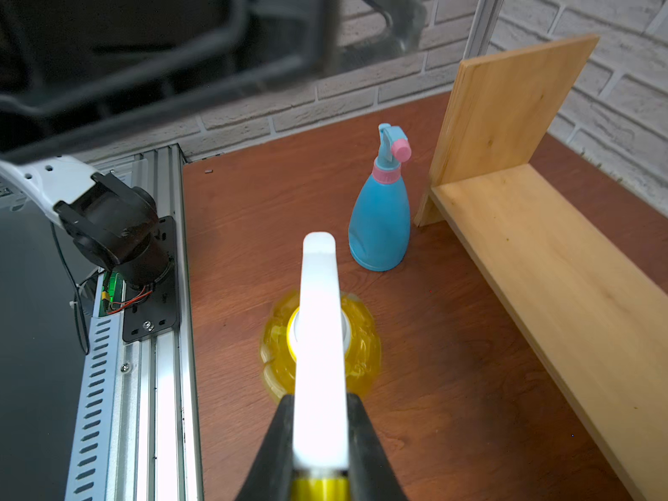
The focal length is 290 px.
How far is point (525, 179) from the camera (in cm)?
39.2
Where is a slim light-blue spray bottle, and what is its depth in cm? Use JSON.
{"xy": [379, 220], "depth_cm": 34.4}
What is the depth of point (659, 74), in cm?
42.7
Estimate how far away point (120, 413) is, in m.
0.33
